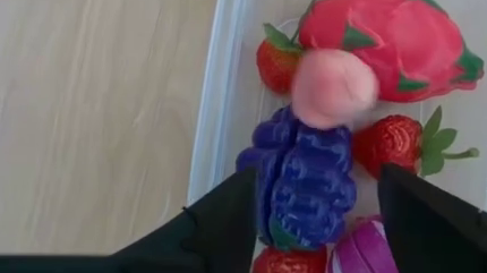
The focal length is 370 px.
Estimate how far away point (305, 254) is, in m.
0.145
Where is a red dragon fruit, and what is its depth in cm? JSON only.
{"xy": [406, 35], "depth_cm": 13.7}
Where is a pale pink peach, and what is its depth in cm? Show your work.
Position in the image: (334, 90)
Edge pixels: (291, 89), (377, 89)
Span in pixels = 377 − 291 = 86 px
Real span ≈ 3.1 cm
Distance = focal length × real span / span in pixels = 370 × 3.1 / 86 = 13.3 cm
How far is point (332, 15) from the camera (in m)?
0.145
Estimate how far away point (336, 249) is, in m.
0.142
